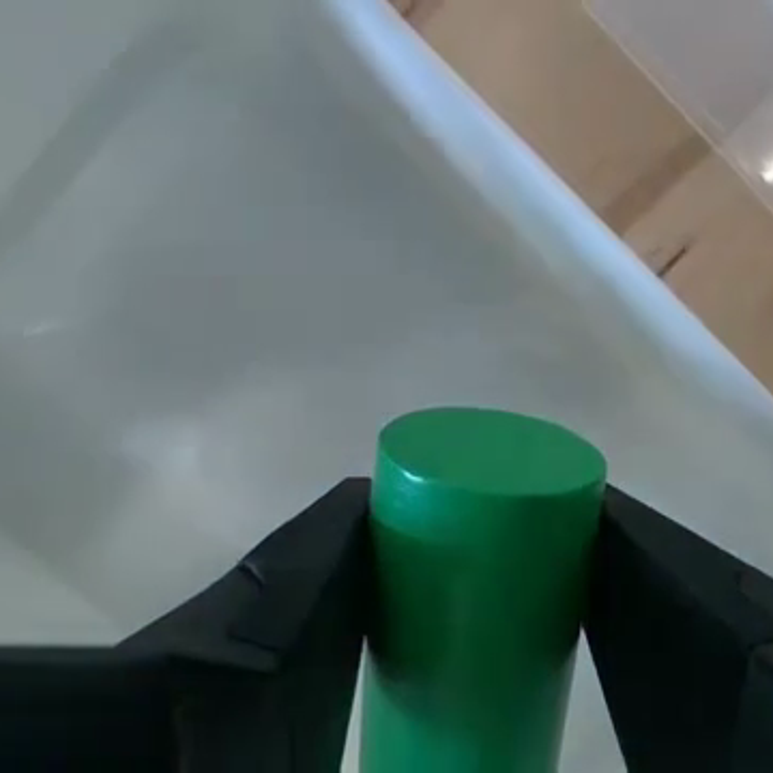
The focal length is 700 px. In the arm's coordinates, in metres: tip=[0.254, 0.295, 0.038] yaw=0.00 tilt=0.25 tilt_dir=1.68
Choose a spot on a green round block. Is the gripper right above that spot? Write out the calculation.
Green round block: at (490, 540)
Spot straight below the gripper: (478, 514)
Error right in the image ≈ 0.000 m
Error up in the image ≈ 0.005 m (measured in the arm's xy plane; from this camera angle, the point appears below the landing spot)
Image right, in the arm's axes = (cos(yaw), sin(yaw)) = (cos(0.00), sin(0.00)) = (1.000, 0.000)
Image up, in the arm's axes = (-sin(yaw), cos(yaw)) = (0.000, 1.000)
Move = error right × image right + error up × image up = 0.000 × (1.000, 0.000) + 0.005 × (0.000, 1.000) = (0.000, 0.005) m
Goal = tip + move = (0.254, 0.295) + (0.000, 0.005) = (0.254, 0.300) m
Distance to move = √(0.000² + 0.005²) = 0.005 m
Lined up (within 0.02 m)? 0.005 < 0.02, so yes
